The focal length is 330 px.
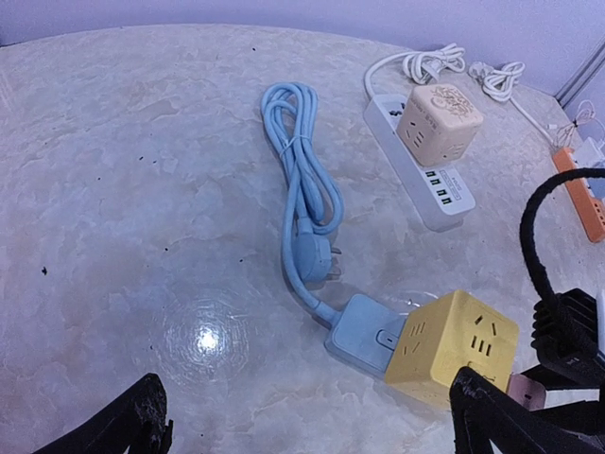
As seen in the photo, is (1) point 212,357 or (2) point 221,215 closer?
(1) point 212,357

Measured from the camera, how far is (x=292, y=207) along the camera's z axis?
25.9 centimetres

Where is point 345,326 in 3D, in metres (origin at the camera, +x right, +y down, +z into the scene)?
(0.029, 0.068, 0.220)

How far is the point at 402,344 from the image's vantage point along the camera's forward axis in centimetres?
20.9

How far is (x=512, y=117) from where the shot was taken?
461 millimetres

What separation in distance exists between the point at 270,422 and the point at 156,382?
0.473ft

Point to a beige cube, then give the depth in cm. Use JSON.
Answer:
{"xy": [440, 123], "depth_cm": 25.6}

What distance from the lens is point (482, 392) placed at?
75mm

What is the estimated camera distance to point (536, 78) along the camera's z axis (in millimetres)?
563

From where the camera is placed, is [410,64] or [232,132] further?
[410,64]

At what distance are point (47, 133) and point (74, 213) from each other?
117 mm

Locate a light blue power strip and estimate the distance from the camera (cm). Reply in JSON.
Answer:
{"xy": [364, 331], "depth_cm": 22.1}

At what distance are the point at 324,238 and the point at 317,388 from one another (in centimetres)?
11.0

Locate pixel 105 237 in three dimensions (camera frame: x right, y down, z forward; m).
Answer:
(-0.161, 0.009, 0.240)

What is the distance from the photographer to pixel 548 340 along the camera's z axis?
4.39 inches

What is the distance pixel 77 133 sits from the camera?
0.917ft

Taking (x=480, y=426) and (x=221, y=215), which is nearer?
(x=480, y=426)

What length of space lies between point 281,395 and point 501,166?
1.255ft

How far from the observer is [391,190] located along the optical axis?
322 millimetres

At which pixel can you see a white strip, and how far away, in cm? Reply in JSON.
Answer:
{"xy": [453, 194], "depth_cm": 29.7}
